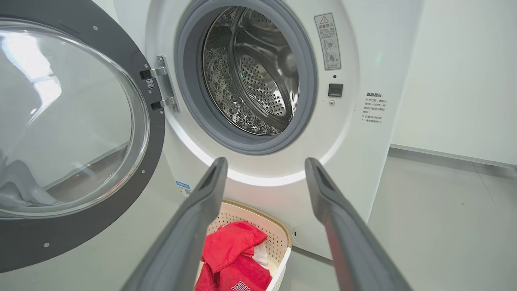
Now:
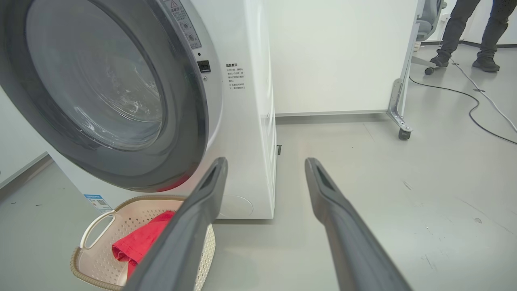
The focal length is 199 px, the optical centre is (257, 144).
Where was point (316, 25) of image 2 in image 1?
[446, 50]
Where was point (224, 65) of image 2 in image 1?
[364, 94]
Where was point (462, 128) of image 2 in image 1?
out of view
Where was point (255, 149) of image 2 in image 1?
[364, 190]
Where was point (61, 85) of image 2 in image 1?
[186, 84]
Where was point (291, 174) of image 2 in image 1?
[378, 217]
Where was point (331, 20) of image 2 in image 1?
[468, 47]
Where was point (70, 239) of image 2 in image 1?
[152, 215]
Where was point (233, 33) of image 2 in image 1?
[390, 61]
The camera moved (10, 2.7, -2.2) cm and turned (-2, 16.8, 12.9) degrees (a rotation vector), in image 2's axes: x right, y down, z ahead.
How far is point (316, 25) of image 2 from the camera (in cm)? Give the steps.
Match in image 1: (446, 50)
Lens distortion: too large to triangulate
Depth ≈ 77.7 cm
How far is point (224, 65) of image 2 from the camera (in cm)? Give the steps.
Match in image 1: (364, 94)
Lens distortion: small
Without the rotation = (364, 94) rotated by (2, -16.8, -12.9) degrees = (286, 77)
Disparity in x = 286 − 224 = 62 px
Pixels from centre = 286 − 257 = 29 px
Depth = (focal length × move right − pixels from centre × move ahead) / disparity = (199 × 10 − 29 × (-2.2)) / 62 = (1990 − (-63.8)) / 62 = 2053.8 / 62 = 33.1 cm
